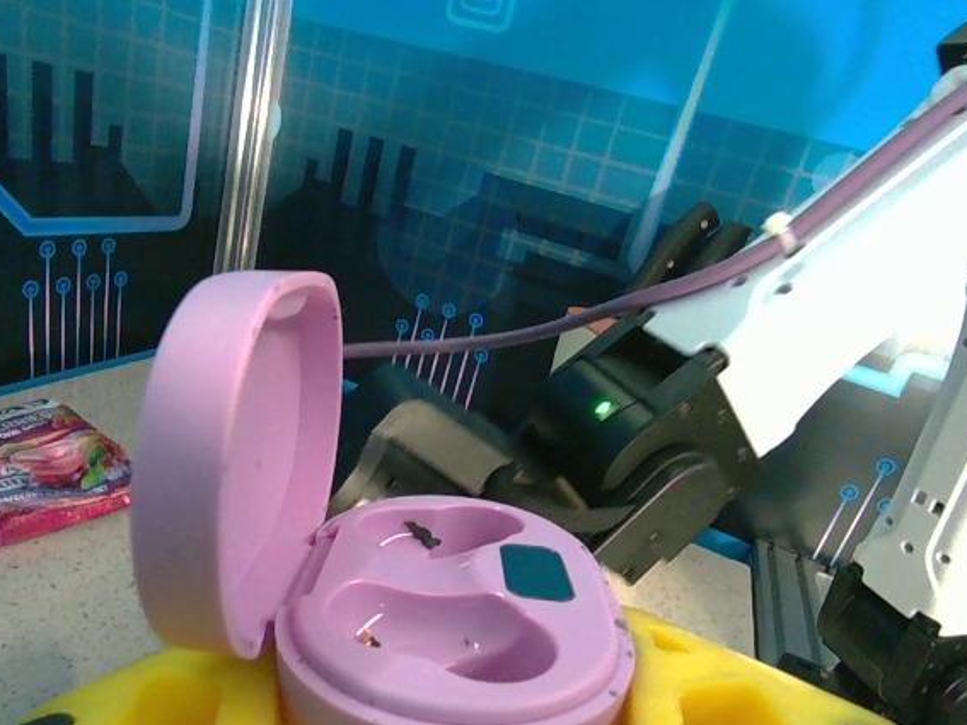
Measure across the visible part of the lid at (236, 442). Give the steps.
Actual size ≈ 3.6 cm
Edges: (207, 650), (261, 271)
Apparent size = √((261 - 207)² + (650 - 271)²) = 383 px
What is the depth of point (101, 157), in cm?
67.9
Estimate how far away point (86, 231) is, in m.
0.695
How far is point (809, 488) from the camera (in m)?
0.700
